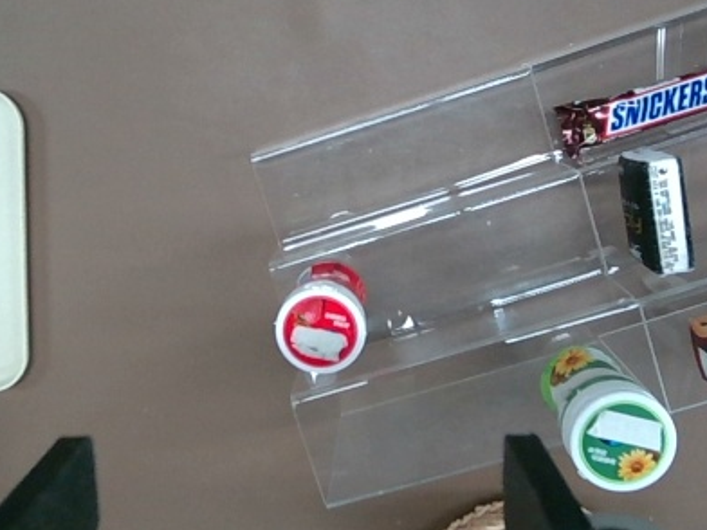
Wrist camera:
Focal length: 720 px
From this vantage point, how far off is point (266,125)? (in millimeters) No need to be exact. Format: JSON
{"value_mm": 564}
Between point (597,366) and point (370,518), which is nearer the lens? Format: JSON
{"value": "point (597,366)"}
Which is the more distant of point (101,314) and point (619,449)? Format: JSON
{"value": "point (101,314)"}
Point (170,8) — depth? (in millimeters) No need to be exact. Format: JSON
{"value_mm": 550}
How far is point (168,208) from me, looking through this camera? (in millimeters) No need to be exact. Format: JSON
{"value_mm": 584}
